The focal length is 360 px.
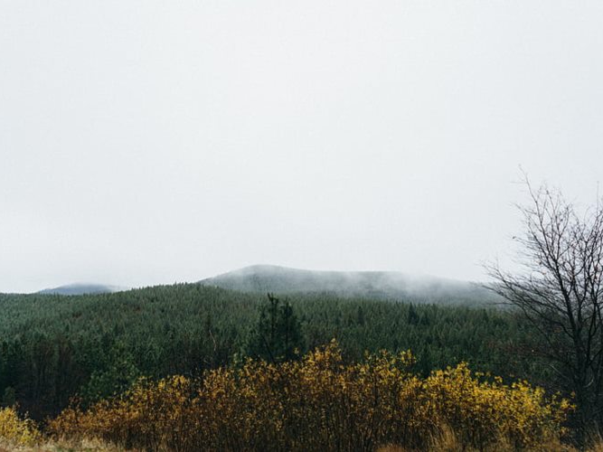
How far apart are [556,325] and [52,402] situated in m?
80.7

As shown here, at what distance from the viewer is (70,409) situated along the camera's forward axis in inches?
601

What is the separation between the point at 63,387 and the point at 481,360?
76.6m

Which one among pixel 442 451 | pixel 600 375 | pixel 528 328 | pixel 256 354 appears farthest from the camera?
pixel 256 354

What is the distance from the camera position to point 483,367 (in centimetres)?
5330

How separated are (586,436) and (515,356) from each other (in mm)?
2459

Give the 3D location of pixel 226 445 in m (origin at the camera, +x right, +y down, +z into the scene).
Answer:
(-1.63, 4.74, 7.78)

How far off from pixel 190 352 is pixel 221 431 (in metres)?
61.2

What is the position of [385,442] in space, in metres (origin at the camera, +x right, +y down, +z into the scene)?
(1.68, 4.34, 7.28)

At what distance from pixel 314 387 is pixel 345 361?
2086mm

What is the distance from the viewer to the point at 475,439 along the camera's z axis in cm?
736

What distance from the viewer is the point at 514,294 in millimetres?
9857

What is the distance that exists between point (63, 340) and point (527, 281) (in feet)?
300

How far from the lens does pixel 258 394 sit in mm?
7958

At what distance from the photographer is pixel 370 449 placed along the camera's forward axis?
6.86m

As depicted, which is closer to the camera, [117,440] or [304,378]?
[304,378]

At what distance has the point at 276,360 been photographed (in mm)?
8754

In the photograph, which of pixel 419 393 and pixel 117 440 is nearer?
pixel 419 393

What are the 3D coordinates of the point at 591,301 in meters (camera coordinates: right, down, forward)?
(7.09, 1.85, 8.98)

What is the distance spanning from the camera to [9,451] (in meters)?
7.47

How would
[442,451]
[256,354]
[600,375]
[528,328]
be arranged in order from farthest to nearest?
[256,354] → [528,328] → [600,375] → [442,451]

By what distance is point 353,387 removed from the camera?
292 inches
